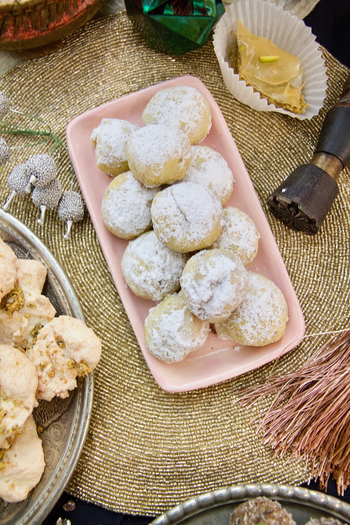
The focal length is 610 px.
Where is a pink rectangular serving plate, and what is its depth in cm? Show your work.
Position in the image: (111, 246)
Edges: (119, 99), (243, 372)
Size in the image = √((243 - 119)² + (372 - 99)²) = 300 px
Actual size ≈ 21.1 cm
Distance = focal length · actual size / size in the image = 610 · 21.1 / 300 = 42.9 cm
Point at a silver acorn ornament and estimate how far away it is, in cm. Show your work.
Position in the image: (70, 209)
Edges: (67, 238), (72, 190)
Size in the image = √((72 - 67)² + (238 - 190)²) = 48 px
Actual size ≈ 3.4 cm
Distance = focal length · actual size / size in the image = 610 · 3.4 / 48 = 43.2 cm
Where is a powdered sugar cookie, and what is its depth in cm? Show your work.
Position in the image: (187, 217)
Edges: (151, 206), (223, 226)
Size in the image = √((223 - 151)² + (226 - 206)²) = 75 px
Actual size ≈ 4.7 cm
Distance = focal length · actual size / size in the image = 610 · 4.7 / 75 = 38.2 cm
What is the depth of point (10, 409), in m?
0.360
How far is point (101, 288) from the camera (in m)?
0.439
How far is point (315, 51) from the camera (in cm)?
44.8
